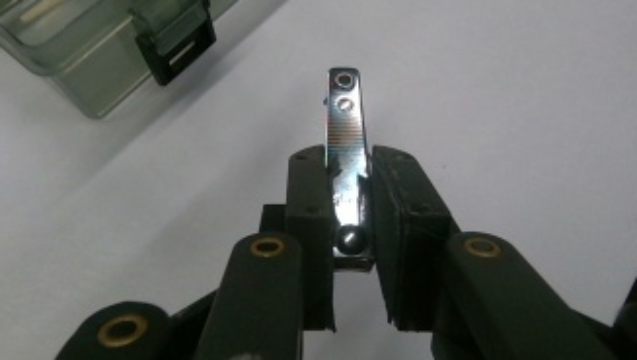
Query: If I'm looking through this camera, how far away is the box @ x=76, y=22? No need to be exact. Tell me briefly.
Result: It's 11 cm away.
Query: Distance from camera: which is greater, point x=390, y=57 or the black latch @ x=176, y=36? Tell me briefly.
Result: Point x=390, y=57 lies farther out.
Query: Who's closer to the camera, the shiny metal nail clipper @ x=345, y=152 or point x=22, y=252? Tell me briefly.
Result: The nearer one is the shiny metal nail clipper @ x=345, y=152.
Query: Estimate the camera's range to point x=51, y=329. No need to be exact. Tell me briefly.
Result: 12 cm, roughly.
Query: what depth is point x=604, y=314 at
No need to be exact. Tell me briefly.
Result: Somewhere near 13 cm.
